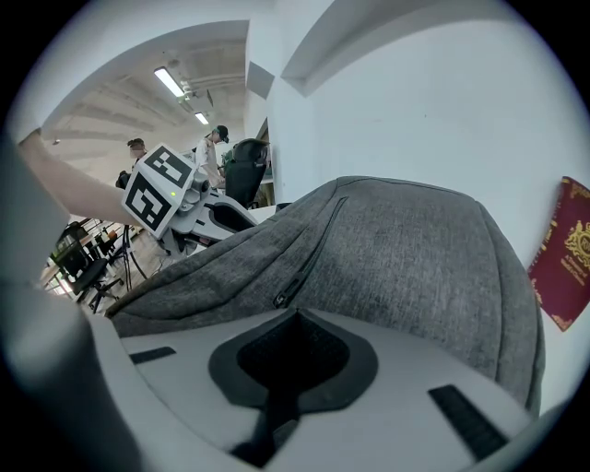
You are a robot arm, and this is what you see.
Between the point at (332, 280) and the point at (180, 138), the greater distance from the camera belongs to the point at (180, 138).
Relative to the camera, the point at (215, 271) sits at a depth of five inches.
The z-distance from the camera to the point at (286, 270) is five inches.
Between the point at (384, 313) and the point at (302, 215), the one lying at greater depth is the point at (302, 215).
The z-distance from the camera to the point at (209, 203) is seven inches.
